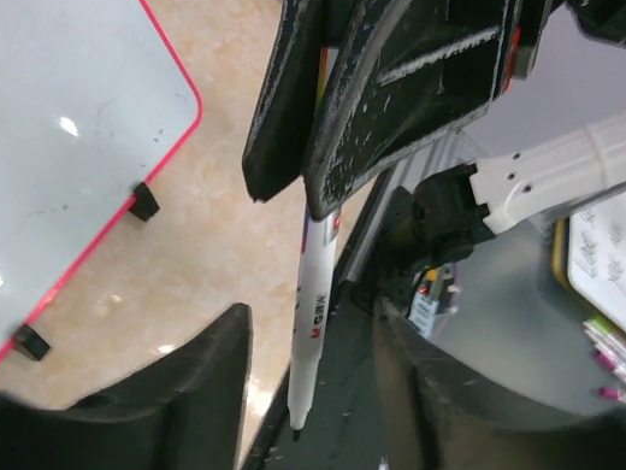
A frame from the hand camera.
Let me check the distance from the surface at [257, 210] to the surface at [461, 356]. 31.3 cm
Please tell me whether the pen near [314, 312] or the surface at [141, 74] is farther from the camera. Not visible? Then just say "not visible". the surface at [141, 74]
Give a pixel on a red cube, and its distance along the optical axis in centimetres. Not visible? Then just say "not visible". not visible
